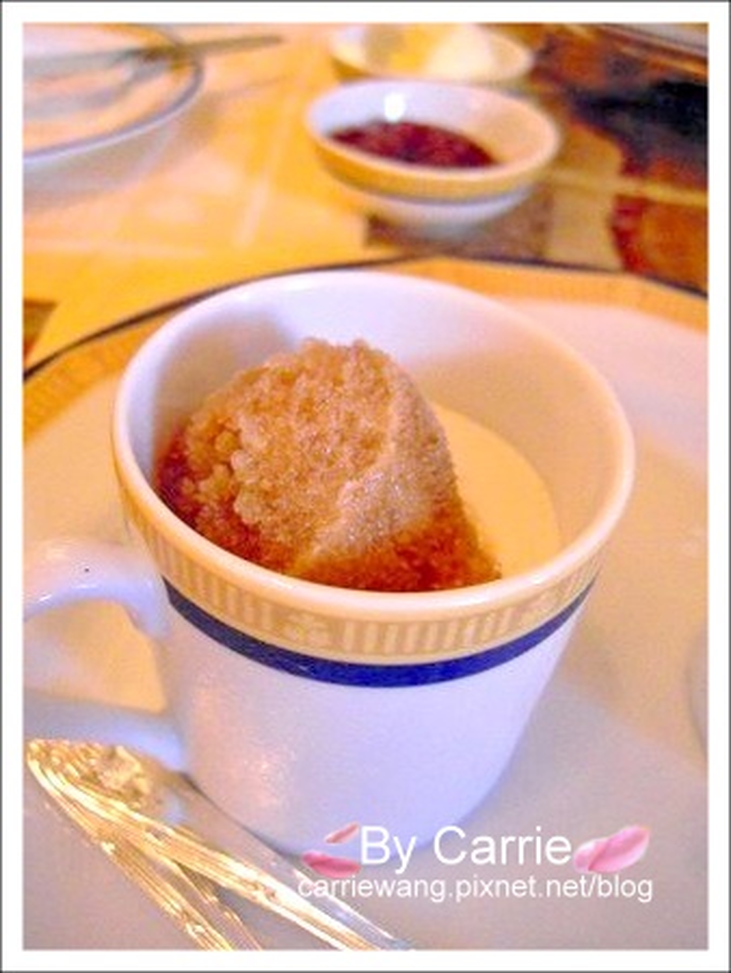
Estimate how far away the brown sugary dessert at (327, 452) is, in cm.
11.0
